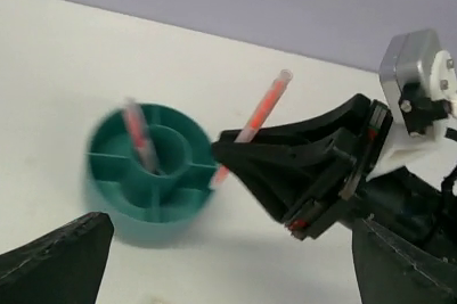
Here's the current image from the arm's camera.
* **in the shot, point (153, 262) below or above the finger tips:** Below.
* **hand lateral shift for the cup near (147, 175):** 99 mm left.
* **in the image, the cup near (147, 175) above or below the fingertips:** Above.
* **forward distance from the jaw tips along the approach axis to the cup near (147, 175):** 212 mm.
